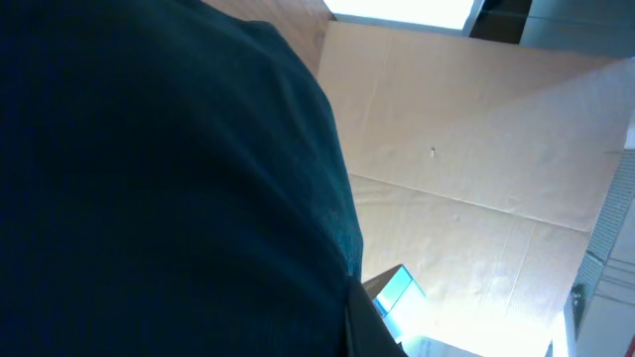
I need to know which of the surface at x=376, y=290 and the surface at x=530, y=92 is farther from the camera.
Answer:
The surface at x=530, y=92, I'd say.
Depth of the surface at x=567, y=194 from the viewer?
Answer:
78.1 cm or so.
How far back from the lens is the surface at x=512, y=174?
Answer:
I'd say 81.1 cm.
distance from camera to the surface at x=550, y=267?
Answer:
The camera is 81.5 cm from the surface at x=550, y=267.
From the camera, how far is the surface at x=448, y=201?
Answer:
86.7 cm from the camera.
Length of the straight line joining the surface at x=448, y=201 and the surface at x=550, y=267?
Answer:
Close to 29.6 cm.
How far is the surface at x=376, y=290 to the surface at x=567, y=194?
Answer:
The distance is about 83.3 cm.
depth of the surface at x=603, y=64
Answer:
72.4 cm.
